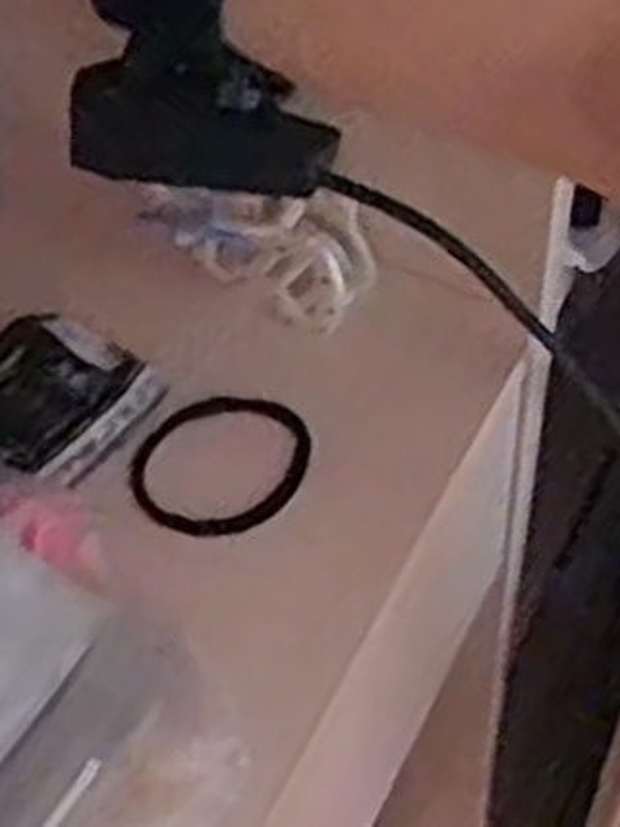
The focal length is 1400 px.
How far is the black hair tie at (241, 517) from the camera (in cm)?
44.4
